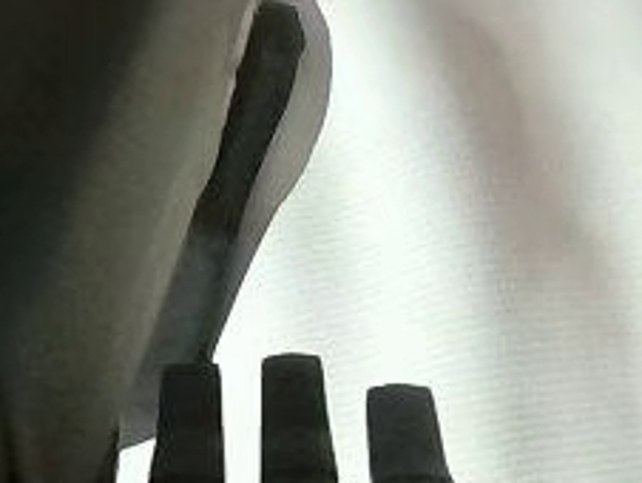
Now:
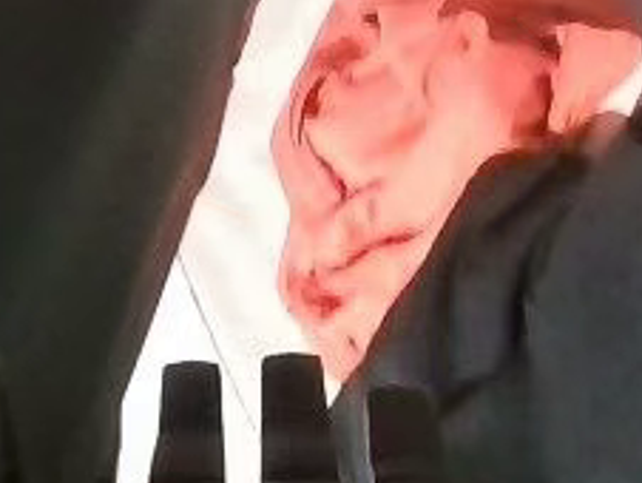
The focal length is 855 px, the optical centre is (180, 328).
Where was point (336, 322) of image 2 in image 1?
out of view
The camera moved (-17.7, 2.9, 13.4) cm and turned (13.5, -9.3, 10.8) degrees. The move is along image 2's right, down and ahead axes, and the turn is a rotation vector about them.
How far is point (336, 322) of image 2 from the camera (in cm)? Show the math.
Match in image 1: out of view, so can't triangulate
Estimated depth ≈ 47.7 cm
